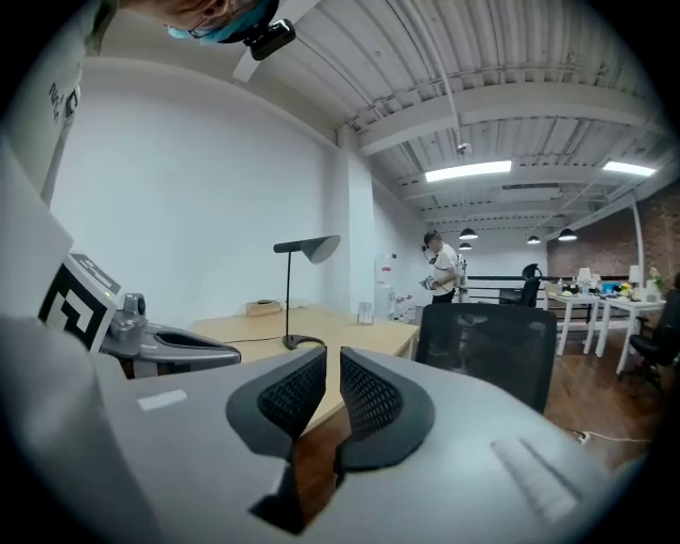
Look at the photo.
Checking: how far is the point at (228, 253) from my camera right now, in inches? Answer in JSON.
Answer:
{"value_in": 40}
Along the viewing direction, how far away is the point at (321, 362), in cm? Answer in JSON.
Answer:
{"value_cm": 10}
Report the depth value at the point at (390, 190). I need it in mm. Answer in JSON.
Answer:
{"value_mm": 2827}
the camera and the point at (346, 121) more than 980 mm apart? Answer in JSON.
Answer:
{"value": true}
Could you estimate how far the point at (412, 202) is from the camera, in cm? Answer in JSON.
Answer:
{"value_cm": 393}
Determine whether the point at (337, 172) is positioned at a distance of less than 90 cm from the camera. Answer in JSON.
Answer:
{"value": false}
